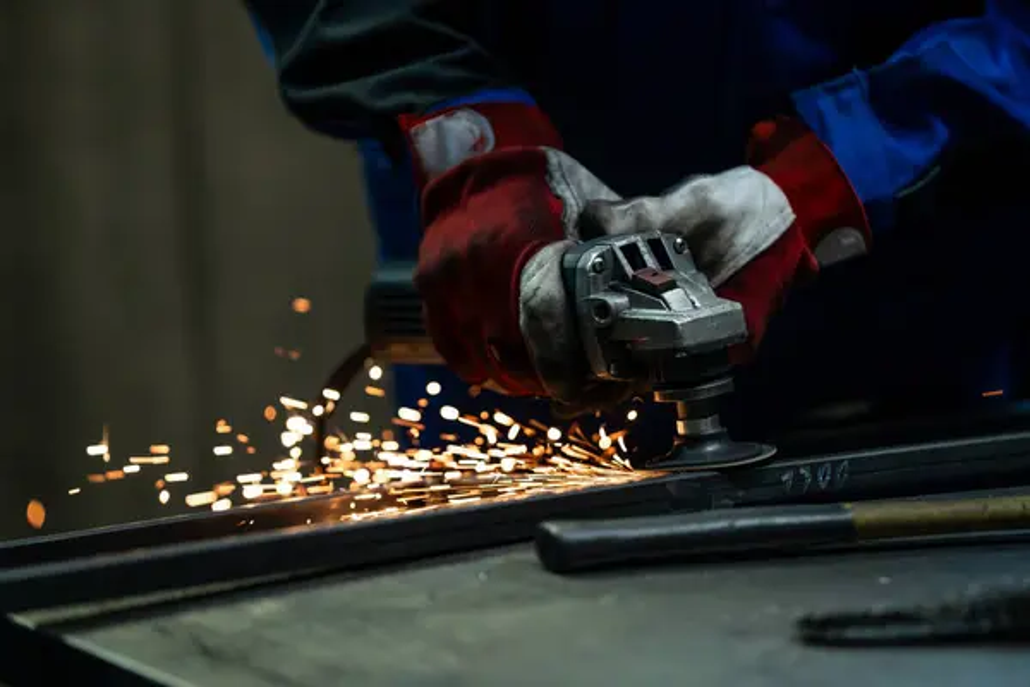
Q: How far away from the viewer does the black tool seen at column 618, row 335 sit, in cm? Leave out the unit.
A: 155
Q: Measure longest side of the grinder disc. Use cm. Leave out the unit.
A: 10
